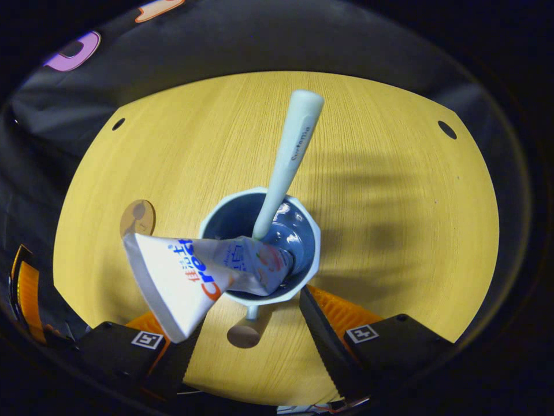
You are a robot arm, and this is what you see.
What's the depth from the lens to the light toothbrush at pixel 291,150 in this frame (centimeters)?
8.2 cm
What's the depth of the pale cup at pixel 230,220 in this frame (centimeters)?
13.5 cm
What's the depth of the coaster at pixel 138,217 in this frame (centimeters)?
23.1 cm
